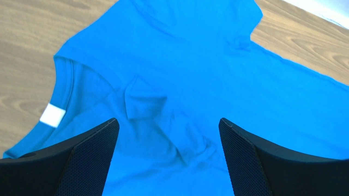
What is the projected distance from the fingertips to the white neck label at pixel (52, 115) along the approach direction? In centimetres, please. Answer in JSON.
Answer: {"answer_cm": 6.0}
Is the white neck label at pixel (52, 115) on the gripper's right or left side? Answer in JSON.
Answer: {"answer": "left"}
